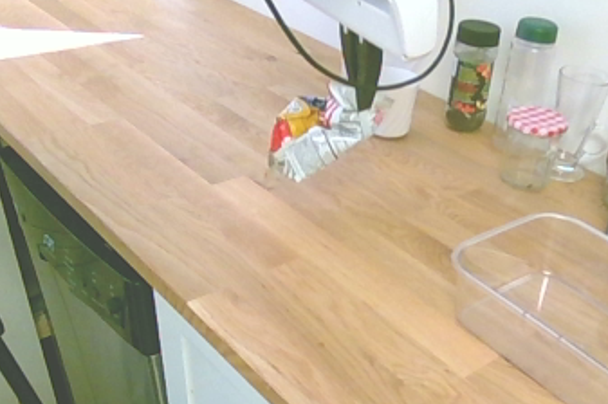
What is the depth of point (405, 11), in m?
0.620
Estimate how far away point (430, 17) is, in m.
0.635
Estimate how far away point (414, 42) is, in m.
0.640
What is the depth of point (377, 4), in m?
0.657
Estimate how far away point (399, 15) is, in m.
0.636
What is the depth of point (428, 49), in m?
0.655
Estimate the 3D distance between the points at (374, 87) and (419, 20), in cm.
14.3
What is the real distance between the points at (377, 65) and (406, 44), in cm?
10.3
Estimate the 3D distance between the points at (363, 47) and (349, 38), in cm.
2.6
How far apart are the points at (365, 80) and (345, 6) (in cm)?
7.8
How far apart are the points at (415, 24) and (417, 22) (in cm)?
0.2
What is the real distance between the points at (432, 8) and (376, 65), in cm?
12.2
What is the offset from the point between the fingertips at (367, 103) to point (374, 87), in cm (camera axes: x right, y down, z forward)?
0.9, -1.1, -2.4
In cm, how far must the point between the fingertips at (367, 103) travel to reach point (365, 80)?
4.3
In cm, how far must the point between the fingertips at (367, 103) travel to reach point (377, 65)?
5.5
